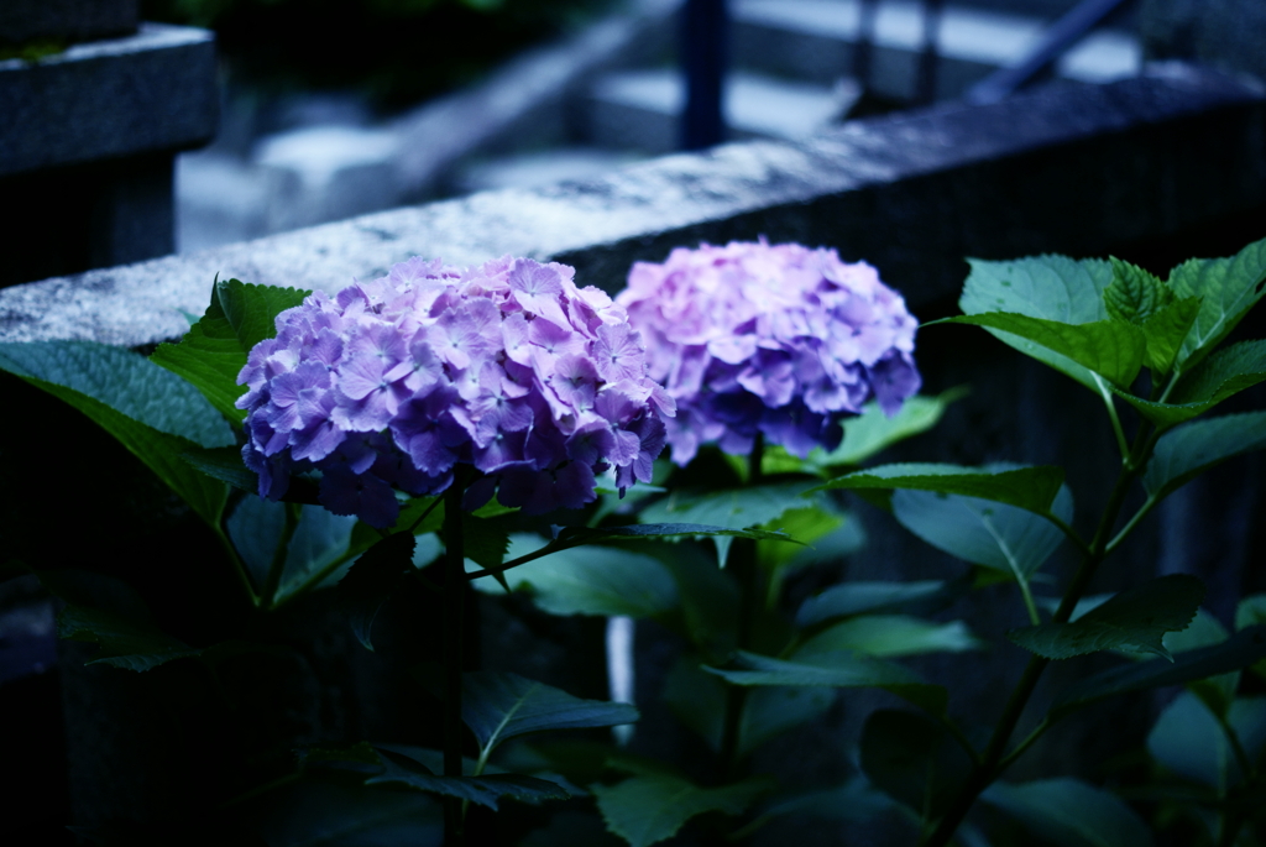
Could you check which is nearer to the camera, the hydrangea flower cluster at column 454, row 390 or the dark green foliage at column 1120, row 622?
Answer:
The hydrangea flower cluster is closer to the camera.
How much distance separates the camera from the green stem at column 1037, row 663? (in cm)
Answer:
I'd estimate 76.4 centimetres.
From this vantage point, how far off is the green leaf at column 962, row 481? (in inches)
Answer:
Around 28.3 inches.
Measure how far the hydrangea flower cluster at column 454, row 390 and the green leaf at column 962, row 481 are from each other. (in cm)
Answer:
I get 22.6 centimetres.
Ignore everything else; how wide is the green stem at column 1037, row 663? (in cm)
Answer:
Around 0.9 centimetres, I'd say.
